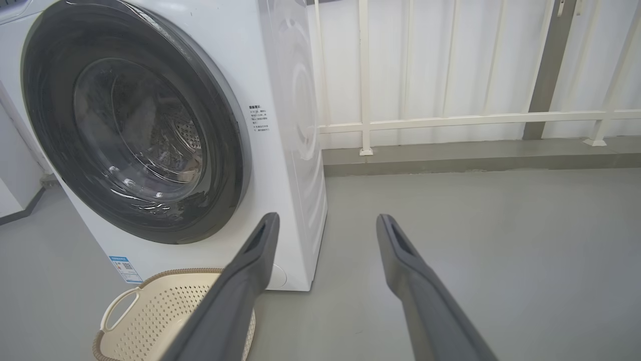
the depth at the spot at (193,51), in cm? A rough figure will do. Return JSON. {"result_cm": 37}
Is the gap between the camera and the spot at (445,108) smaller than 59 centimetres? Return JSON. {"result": false}
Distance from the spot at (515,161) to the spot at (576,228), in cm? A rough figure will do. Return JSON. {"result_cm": 47}
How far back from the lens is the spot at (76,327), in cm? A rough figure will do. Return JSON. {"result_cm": 62}
